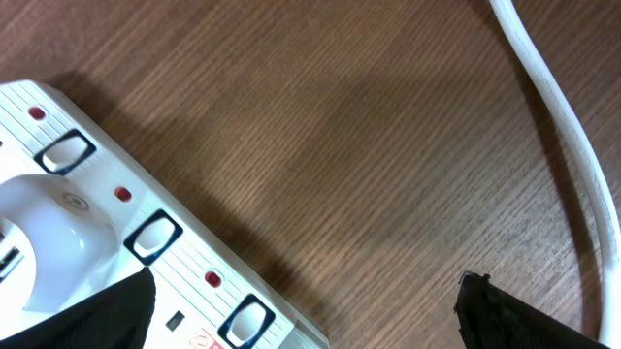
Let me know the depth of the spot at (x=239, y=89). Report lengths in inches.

approximately 6.3 in

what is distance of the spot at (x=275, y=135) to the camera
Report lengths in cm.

approximately 15.8 cm

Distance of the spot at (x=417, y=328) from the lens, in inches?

approximately 5.9 in

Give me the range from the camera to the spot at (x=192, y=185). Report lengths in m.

approximately 0.158 m

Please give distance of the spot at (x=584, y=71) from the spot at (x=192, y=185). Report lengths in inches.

approximately 8.1 in

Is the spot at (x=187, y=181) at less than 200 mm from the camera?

yes

